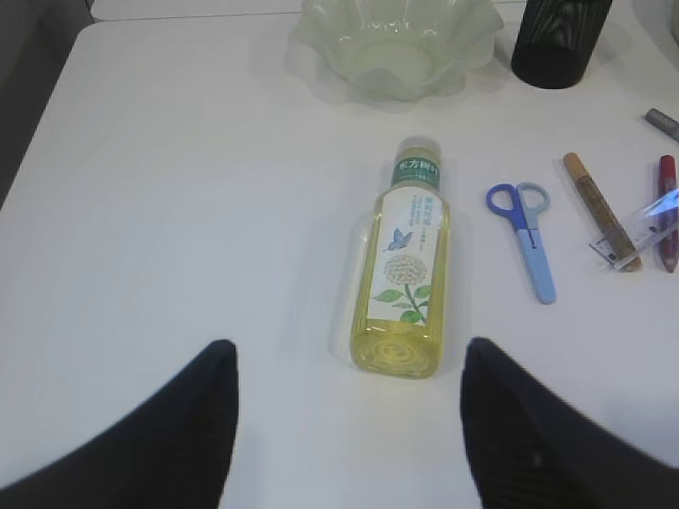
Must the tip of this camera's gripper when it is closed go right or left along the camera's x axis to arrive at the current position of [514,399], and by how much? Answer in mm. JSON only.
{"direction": "right", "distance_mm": 27}

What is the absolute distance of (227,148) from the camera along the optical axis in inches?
20.44

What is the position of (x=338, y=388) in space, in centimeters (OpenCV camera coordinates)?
(-0.1, 10.6, 36.5)

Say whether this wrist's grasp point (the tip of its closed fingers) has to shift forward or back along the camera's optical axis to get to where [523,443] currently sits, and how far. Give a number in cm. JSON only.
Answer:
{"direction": "back", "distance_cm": 3.6}

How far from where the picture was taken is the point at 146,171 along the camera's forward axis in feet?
1.646

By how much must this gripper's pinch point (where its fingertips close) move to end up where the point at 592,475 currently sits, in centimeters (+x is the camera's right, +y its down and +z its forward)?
(3.0, -0.1, -5.3)

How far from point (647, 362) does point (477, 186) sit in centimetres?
19.6

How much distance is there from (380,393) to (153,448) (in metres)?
0.303

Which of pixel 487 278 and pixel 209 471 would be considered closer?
pixel 209 471

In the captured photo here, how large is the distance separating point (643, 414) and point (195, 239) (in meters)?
0.360

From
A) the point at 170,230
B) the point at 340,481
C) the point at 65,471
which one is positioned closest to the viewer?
the point at 65,471

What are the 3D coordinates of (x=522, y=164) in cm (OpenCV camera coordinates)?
(17.3, -6.9, 49.7)

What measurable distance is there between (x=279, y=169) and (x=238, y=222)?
2.86 inches

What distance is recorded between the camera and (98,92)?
57.9 cm

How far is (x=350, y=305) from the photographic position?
40.6 cm

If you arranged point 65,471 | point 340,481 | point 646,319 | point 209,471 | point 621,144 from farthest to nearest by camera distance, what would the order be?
point 621,144
point 646,319
point 340,481
point 209,471
point 65,471

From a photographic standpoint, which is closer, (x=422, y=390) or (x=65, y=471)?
(x=65, y=471)

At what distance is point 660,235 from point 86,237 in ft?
1.572

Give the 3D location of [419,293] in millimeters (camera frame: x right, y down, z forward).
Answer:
(52, 36, 339)

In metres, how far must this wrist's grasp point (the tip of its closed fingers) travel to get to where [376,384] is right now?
0.258

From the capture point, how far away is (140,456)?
7.3cm

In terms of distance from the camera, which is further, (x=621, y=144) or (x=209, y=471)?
(x=621, y=144)

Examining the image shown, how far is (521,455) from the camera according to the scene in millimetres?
85

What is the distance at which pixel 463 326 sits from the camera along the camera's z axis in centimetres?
39.4

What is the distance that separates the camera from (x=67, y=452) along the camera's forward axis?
1.128 ft

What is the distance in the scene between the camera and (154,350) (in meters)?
0.387

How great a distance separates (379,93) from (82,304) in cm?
35.0
